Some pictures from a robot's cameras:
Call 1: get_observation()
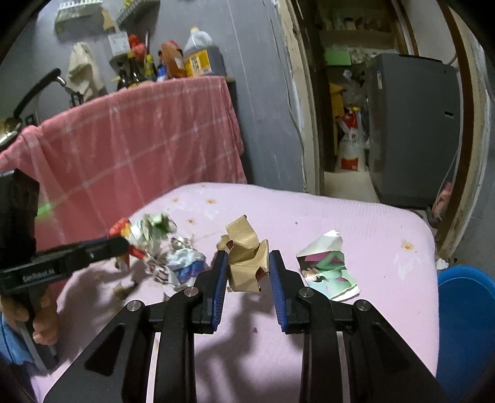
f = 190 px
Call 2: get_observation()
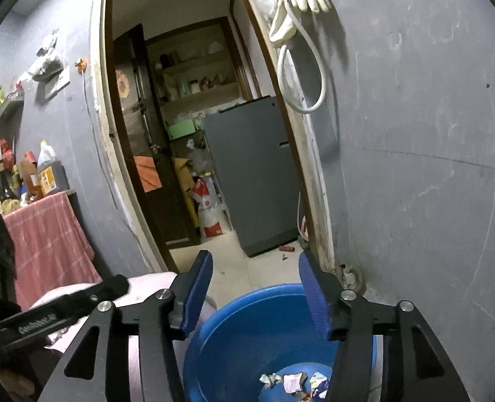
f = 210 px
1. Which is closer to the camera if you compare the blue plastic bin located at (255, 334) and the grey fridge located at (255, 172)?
The blue plastic bin
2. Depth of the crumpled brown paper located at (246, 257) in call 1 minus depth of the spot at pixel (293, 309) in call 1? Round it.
About 5 cm
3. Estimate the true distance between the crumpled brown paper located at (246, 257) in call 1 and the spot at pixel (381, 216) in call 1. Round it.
About 18 cm
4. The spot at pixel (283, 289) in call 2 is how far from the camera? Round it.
About 33 cm
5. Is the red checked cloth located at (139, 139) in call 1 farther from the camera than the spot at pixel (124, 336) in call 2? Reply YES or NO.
YES
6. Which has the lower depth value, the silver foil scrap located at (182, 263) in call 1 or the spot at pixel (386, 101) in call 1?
The silver foil scrap located at (182, 263) in call 1
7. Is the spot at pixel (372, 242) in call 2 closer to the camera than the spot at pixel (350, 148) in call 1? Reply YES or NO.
YES
